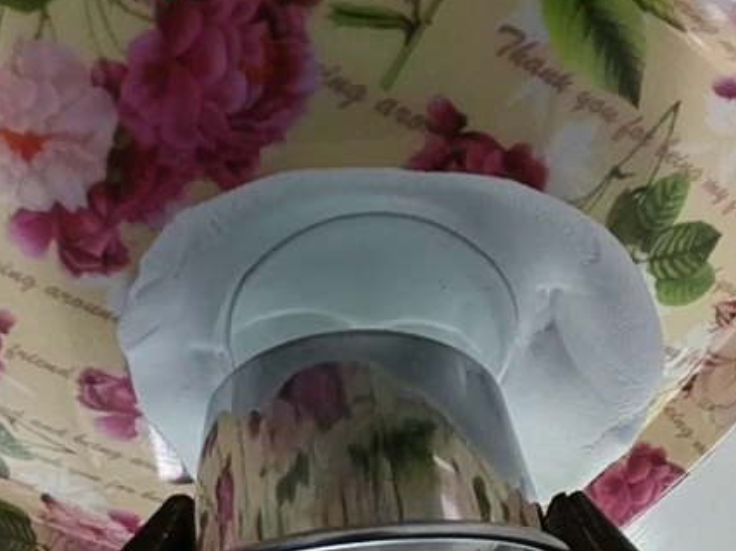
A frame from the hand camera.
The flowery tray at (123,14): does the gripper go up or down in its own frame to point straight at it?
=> Go up.
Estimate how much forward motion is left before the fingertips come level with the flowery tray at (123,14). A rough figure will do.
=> That'd be 2 centimetres.
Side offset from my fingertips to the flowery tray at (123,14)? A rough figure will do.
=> About 4 centimetres left, I think.
